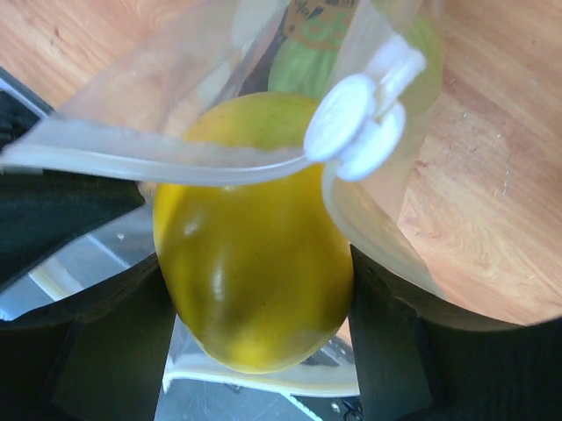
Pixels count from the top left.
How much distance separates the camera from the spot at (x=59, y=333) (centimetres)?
6.3 cm, roughly.

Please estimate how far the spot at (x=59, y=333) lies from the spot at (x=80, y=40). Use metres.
Roughly 0.397 m in a straight line.

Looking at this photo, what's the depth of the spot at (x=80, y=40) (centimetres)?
I'd estimate 36.0 cm.

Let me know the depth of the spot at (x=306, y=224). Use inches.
I'd say 4.0 in.

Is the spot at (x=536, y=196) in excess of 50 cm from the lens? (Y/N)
N

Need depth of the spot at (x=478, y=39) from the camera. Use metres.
About 0.239 m from the camera.

